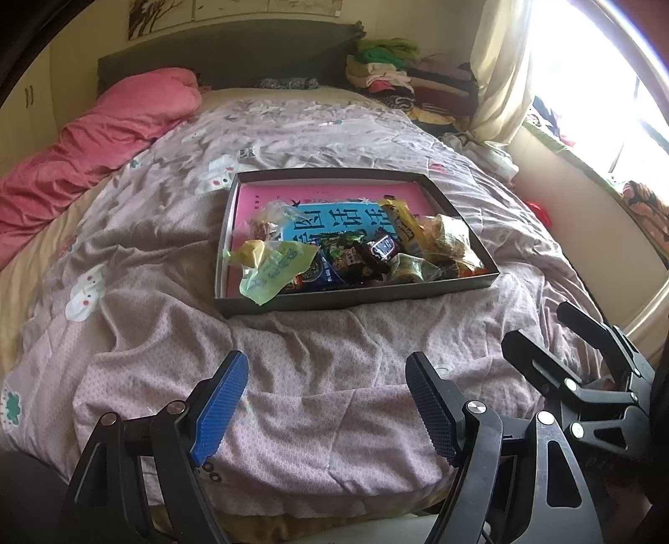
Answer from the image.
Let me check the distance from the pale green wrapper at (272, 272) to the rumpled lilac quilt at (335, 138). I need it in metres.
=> 0.512 m
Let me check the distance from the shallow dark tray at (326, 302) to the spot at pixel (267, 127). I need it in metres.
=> 0.585 m
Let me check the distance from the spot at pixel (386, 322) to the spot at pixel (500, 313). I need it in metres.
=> 0.147 m
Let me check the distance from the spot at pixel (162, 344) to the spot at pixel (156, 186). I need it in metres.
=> 0.318 m
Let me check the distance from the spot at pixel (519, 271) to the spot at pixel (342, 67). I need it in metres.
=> 2.021 m
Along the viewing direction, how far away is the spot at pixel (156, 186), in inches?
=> 13.7 in
